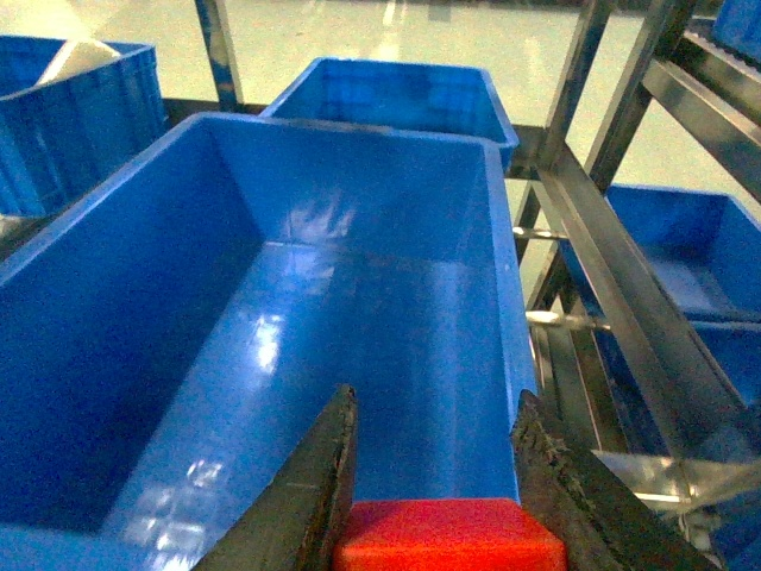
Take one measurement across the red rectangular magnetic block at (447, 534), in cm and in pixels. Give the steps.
Physical span ≈ 3.4 cm
Edges: (344, 534), (553, 534)
Apparent span = 553 - 344 = 209 px
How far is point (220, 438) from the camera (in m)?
0.42
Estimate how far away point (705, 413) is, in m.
0.45
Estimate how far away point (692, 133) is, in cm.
64.6
